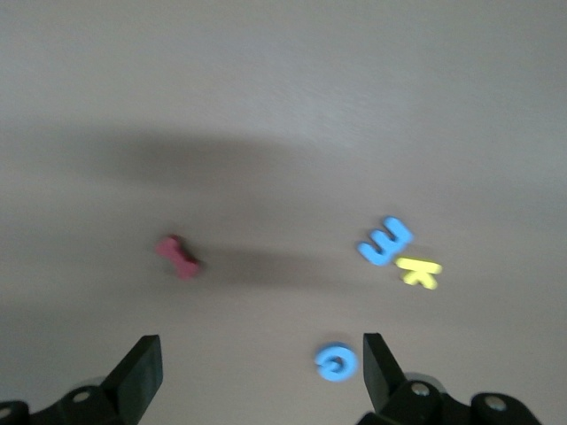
**I'd like the distance from the camera to the point at (9, 168). Round it.**
Looks like 9 in.

**Where in the image do you see the small blue round letter, and how far from the camera (in inches)? Write "unknown" for anything that's not in the picture.**
(336, 362), 10 in

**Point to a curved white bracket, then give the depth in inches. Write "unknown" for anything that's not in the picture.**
unknown

**Is a dark red letter in the frame? Return a boolean.**
true

**If I drew a straight line from the point at (66, 396) to the yellow letter at pixel (418, 272), how long would it be? Round it. Write "unknown" for anything that's not in the picture.**
The distance is about 9 in.

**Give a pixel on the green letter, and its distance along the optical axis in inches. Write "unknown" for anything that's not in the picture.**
unknown

